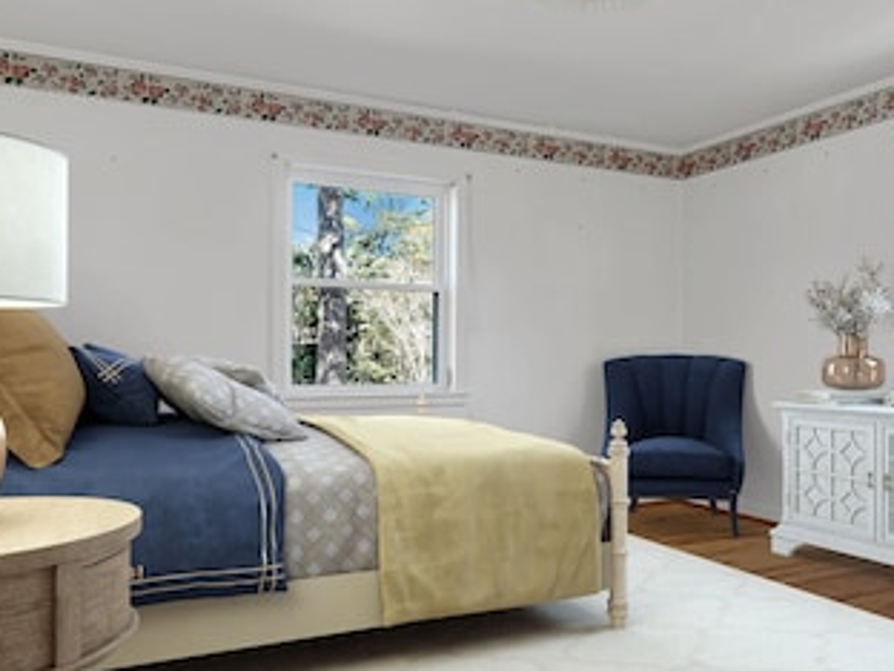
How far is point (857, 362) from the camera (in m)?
4.344
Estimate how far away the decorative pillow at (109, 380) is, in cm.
308.4
